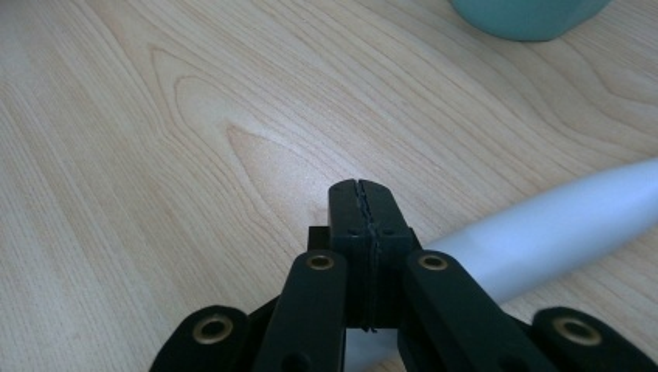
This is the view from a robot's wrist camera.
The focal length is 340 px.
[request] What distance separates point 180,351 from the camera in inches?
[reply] 2.0 in.
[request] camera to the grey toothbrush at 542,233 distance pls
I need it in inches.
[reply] 4.0 in.
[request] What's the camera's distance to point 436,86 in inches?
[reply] 5.7 in.
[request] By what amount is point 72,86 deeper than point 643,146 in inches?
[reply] 1.8 in.
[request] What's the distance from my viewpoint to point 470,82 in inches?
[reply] 5.6 in.
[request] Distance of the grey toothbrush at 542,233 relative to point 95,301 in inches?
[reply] 6.1 in.
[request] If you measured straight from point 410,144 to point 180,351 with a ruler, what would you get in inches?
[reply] 4.3 in.
